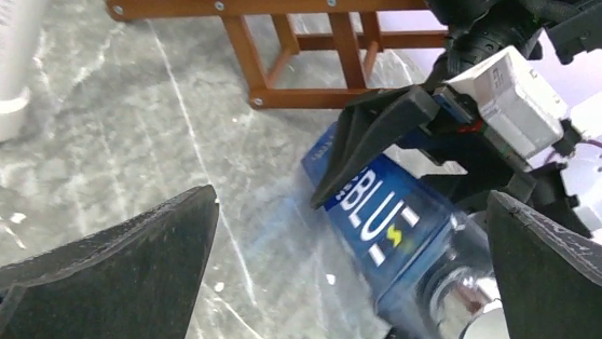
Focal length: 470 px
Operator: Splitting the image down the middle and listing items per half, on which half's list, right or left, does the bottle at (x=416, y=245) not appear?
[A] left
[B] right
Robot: A
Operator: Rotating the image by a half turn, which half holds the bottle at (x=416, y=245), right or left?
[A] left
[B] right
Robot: A
